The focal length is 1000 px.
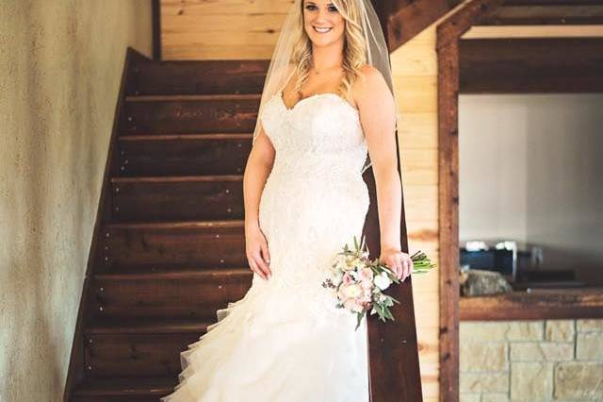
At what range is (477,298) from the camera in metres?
6.19

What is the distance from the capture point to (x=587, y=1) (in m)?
6.30

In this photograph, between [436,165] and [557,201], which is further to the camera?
[557,201]

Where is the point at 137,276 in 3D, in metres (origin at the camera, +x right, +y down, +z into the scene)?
(-0.69, 0.32, 4.22)

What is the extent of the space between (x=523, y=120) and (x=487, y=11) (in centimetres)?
244

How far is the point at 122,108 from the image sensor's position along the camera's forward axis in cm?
509

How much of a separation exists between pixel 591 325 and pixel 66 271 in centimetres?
373

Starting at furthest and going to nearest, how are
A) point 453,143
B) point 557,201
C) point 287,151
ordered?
point 557,201, point 453,143, point 287,151

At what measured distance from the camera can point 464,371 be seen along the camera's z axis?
626cm

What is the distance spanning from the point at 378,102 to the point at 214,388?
94cm

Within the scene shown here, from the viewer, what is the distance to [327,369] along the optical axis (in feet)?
9.00

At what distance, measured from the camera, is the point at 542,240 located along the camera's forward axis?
8.05 m

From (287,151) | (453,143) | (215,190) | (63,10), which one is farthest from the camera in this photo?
(453,143)

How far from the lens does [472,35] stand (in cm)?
664

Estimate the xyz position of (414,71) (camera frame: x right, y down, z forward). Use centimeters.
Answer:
(63, -73, 563)

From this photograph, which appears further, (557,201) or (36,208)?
(557,201)

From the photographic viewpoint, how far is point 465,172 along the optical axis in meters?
8.02

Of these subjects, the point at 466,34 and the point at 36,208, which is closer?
the point at 36,208

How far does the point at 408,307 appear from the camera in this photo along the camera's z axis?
8.22ft

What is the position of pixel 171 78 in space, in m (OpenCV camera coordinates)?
(-0.70, -0.66, 5.41)

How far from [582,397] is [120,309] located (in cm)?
342

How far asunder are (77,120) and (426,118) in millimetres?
2254

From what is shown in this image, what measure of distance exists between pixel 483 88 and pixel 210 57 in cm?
186
